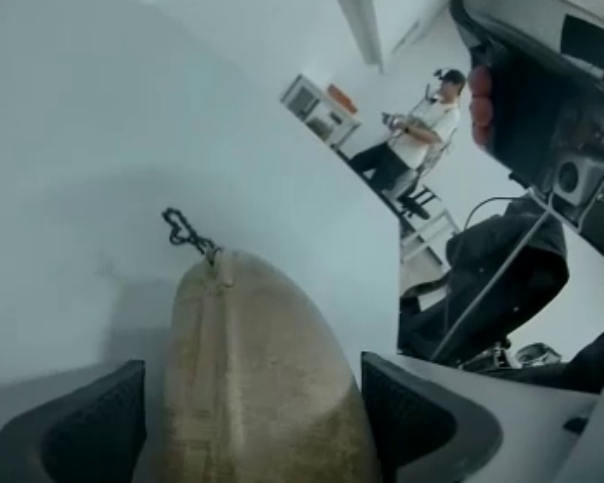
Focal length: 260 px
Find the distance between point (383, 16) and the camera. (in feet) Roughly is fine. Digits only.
6
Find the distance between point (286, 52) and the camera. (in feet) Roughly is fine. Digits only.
5
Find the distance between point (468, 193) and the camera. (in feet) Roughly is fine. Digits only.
13
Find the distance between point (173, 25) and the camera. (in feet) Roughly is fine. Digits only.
2
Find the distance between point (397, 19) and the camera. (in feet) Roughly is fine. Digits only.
7
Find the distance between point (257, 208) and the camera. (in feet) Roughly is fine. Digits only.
1
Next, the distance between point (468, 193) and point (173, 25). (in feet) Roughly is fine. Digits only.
15
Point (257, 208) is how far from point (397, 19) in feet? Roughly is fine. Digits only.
10
